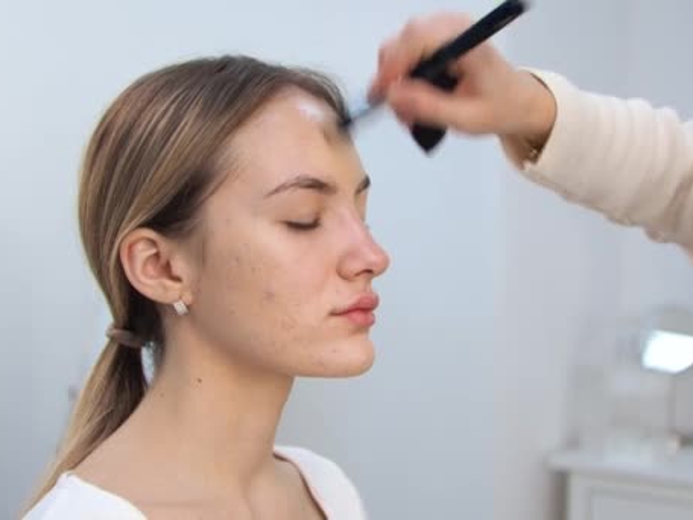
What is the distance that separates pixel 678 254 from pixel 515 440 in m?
0.65

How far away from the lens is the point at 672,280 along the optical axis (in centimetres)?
212

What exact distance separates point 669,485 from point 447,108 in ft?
3.80

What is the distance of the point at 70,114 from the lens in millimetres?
2030

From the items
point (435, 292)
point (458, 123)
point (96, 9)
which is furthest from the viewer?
point (96, 9)

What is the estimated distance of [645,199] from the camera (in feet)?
2.93

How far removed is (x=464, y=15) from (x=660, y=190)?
0.85ft

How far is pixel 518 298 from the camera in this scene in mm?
1705

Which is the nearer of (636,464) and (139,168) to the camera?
(139,168)

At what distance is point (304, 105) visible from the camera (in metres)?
0.95

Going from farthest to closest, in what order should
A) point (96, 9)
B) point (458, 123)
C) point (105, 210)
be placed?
point (96, 9) > point (105, 210) > point (458, 123)

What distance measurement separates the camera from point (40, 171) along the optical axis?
2038mm

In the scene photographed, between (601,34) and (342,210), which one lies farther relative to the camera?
(601,34)

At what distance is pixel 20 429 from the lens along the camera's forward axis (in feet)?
6.83

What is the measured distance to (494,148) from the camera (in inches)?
64.4

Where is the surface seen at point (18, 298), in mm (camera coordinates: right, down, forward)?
(-680, 80, 2038)

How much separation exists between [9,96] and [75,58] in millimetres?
155

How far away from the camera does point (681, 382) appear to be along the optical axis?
6.91ft

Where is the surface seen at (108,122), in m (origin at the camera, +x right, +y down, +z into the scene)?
(-0.23, -0.13, 0.94)

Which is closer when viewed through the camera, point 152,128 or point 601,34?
point 152,128

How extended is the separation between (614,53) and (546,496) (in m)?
0.93

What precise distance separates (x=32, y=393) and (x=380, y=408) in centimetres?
79

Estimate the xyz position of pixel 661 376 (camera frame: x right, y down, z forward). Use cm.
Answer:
(63, 23, 197)
